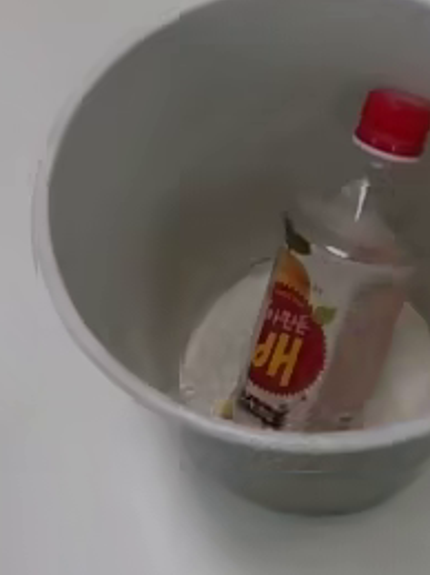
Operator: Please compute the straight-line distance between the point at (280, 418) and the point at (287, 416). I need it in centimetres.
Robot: 0.3 centimetres
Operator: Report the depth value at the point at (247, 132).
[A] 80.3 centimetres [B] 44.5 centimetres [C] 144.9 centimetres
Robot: B
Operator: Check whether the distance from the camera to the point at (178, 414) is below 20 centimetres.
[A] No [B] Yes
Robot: A
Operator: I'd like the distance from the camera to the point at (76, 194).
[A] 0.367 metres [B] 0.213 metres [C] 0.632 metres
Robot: A
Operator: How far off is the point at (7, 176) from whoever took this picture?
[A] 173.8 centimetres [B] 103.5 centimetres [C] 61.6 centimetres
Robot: C
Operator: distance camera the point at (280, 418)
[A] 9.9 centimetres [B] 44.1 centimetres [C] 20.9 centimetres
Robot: B
